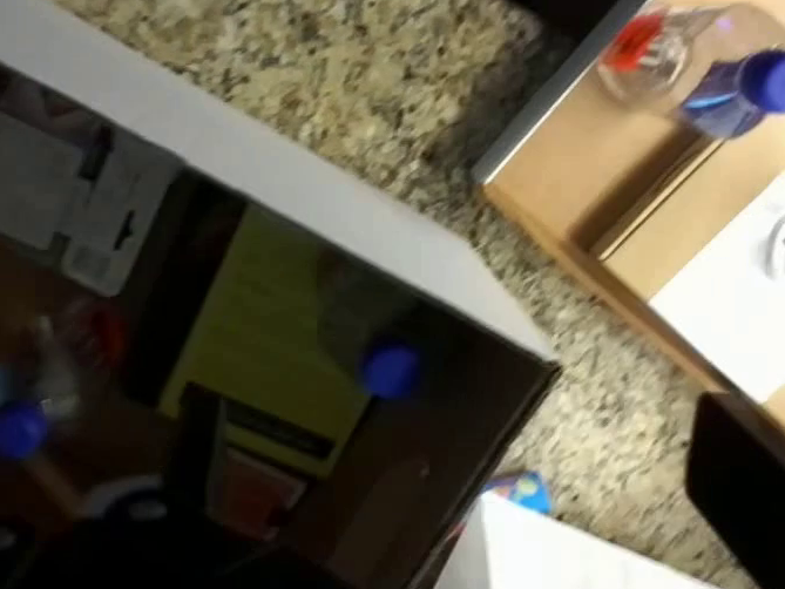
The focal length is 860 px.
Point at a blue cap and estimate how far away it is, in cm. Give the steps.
Pixel: (780, 78)
Endpoints: (777, 49), (777, 112)
Size in the image = 112 − 49 = 63 px
Actual size ≈ 3.0 cm
Depth = focal length × actual size / size in the image = 860 × 3.0 / 63 = 41.0 cm
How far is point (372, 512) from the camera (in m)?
0.511
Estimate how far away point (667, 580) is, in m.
0.671
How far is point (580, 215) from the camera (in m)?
0.623
